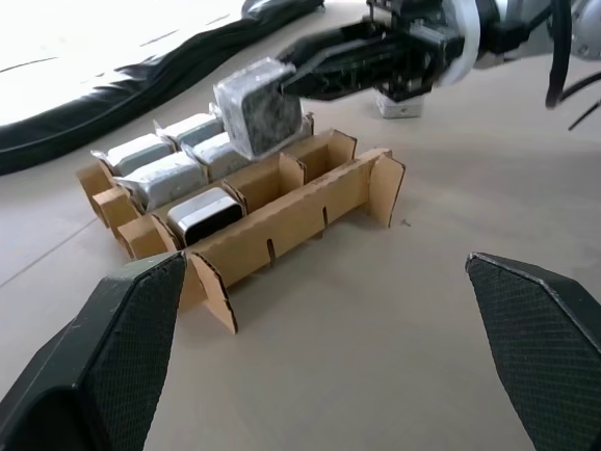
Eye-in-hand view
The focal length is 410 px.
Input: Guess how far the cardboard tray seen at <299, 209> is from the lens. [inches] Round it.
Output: 10 inches
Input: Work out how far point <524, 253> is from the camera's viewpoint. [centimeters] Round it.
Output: 25 centimeters
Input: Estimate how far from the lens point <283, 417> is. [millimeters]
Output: 182 millimeters
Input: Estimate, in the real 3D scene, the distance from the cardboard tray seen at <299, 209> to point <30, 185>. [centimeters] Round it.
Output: 24 centimeters
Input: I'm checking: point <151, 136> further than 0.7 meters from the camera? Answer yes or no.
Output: no
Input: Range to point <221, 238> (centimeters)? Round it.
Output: 22 centimeters
